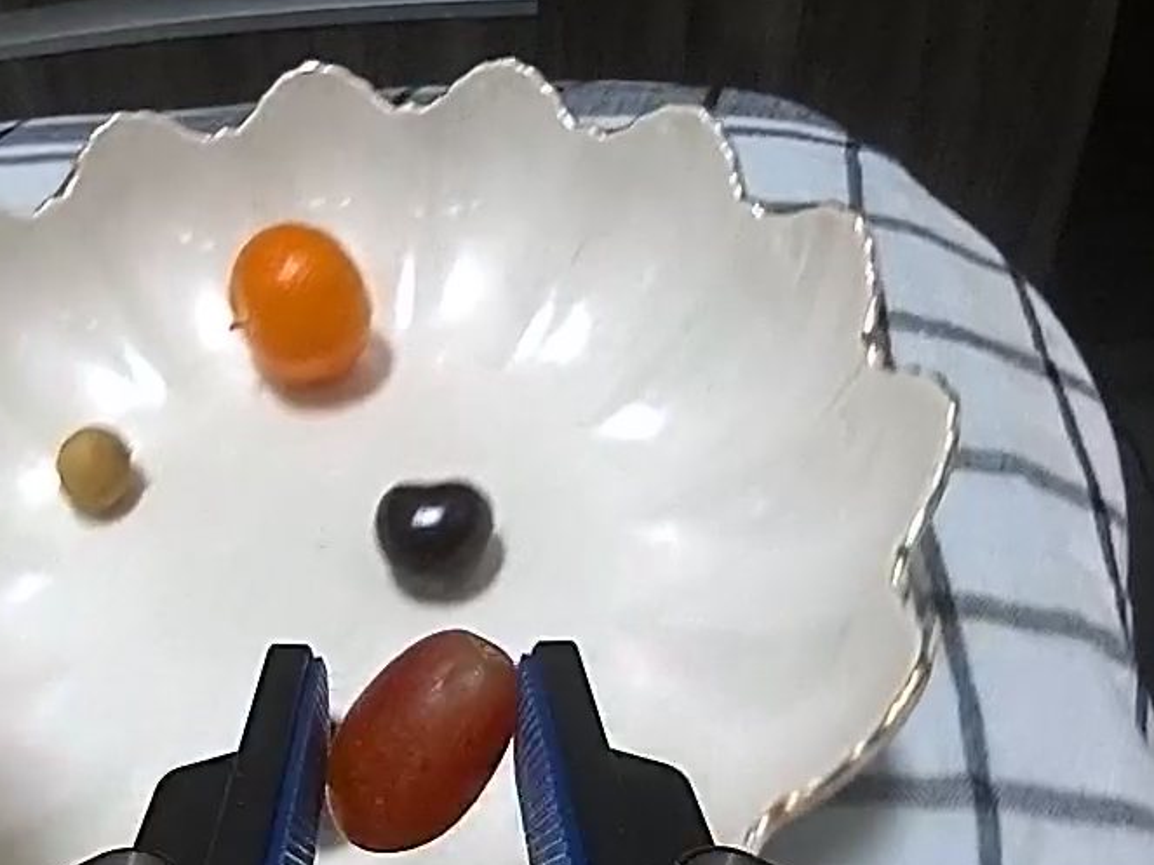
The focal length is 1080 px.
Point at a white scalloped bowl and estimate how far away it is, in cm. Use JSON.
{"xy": [679, 416], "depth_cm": 28.2}
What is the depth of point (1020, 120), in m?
0.69
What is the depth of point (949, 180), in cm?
74.2
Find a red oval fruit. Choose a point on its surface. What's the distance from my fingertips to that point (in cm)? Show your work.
Where the fingertips would meet: pixel (427, 681), depth ~ 12.9 cm
Red oval fruit: pixel (418, 747), depth ~ 10.7 cm
Forward = object depth - fingertip depth = 10.7 - 12.9 = -2.2 cm
Right of the fingertips ~ -0.1 cm
Down from the fingertips ~ 0.1 cm
Total distance = sqrt(forward**2 + right**2 + down**2) = sqrt((-2.2)**2 + (-0.1)**2 + 0.1**2) = 2.2 cm
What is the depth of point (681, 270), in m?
0.29
